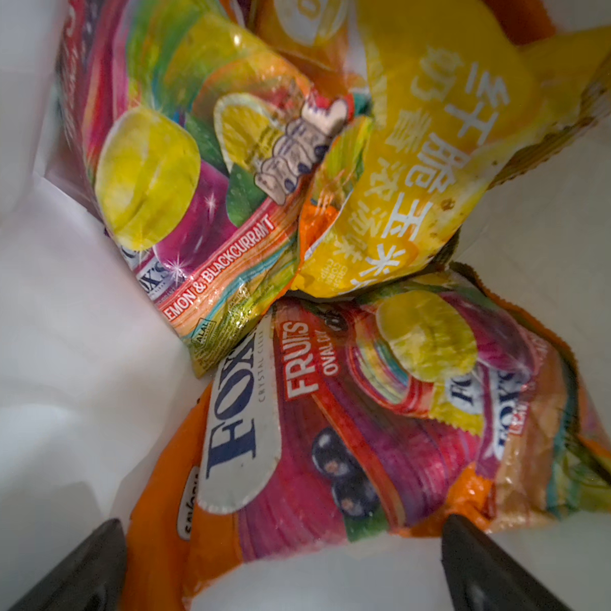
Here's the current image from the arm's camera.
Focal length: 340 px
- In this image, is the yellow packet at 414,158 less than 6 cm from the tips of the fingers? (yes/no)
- no
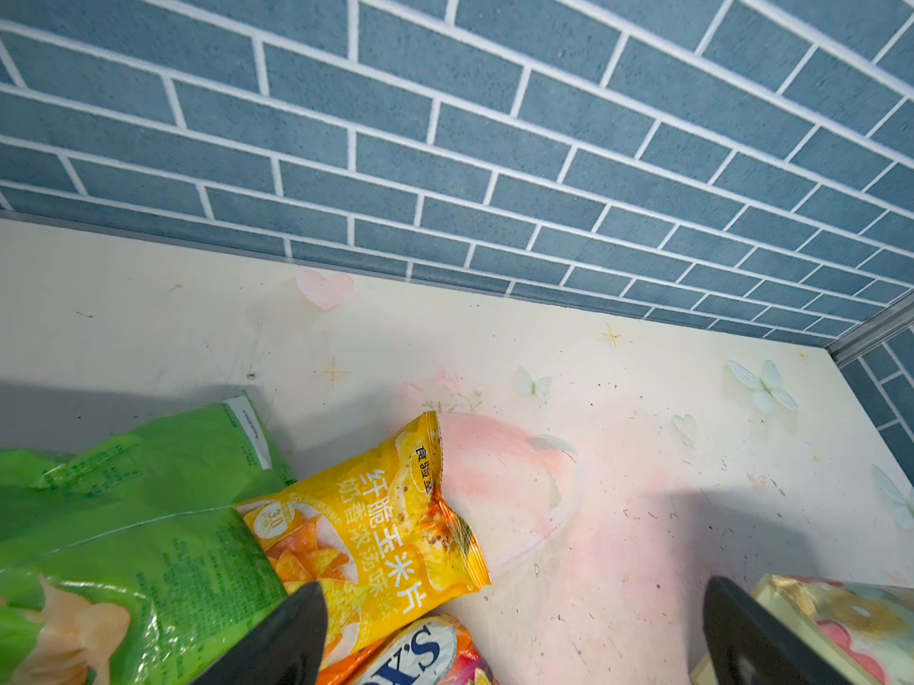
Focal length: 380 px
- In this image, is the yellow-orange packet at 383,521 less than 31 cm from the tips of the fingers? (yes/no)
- yes
